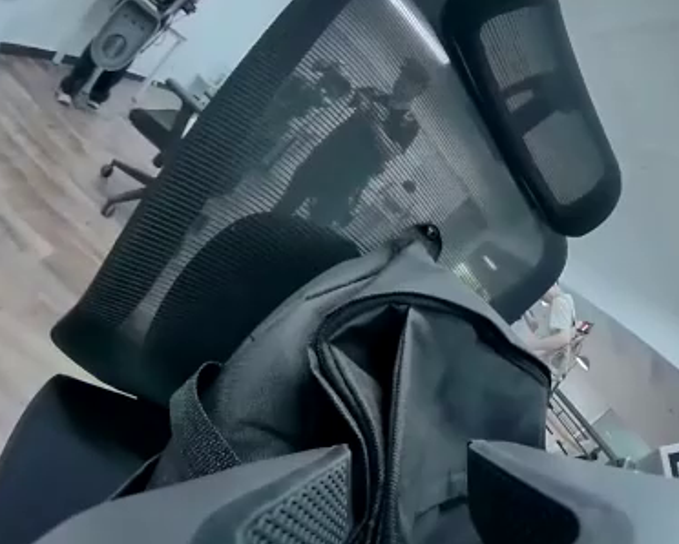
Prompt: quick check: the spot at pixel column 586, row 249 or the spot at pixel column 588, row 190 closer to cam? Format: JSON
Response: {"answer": "spot at pixel column 588, row 190"}

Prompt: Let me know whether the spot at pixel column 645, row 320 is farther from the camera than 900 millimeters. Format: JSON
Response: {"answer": true}

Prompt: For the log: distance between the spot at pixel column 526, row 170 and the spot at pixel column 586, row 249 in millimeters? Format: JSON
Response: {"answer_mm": 4077}

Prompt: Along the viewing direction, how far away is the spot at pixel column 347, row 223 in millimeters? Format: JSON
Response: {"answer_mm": 278}

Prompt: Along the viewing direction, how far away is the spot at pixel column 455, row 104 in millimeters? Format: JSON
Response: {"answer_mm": 275}

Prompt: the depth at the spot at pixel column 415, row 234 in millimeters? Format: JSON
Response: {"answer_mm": 289}

